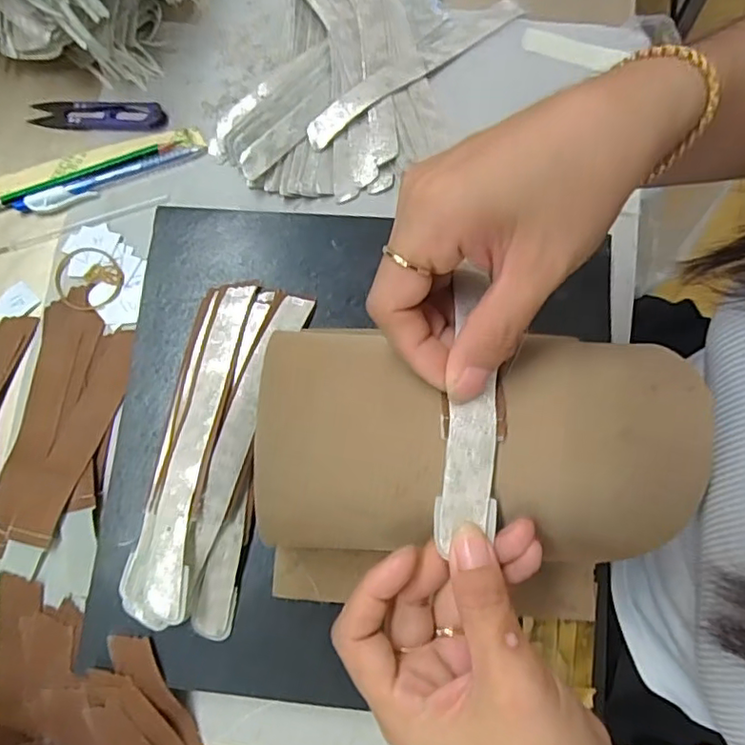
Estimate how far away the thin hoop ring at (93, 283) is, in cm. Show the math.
Edge pixels: (53, 280), (125, 280)
Actual size ≈ 4.9 cm
Size in pixels = 125 - 53 = 72 px
Focal length ≈ 570 px
Distance = focal length * actual size / size in pixels = 570 * 4.9 / 72 = 38.8 cm
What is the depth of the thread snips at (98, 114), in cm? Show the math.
Edge pixels: (34, 115), (167, 116)
Actual size ≈ 9.7 cm
Size in pixels = sqrt((167 - 34)^2 + (116 - 115)^2) = 133 px
Distance = focal length * actual size / size in pixels = 570 * 9.7 / 133 = 41.6 cm
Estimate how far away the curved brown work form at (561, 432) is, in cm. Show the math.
Edge pixels: (256, 435), (712, 456)
Actual size ≈ 19.7 cm
Size in pixels = sqrt((712 - 256)^2 + (456 - 435)^2) = 456 px
Distance = focal length * actual size / size in pixels = 570 * 19.7 / 456 = 24.6 cm
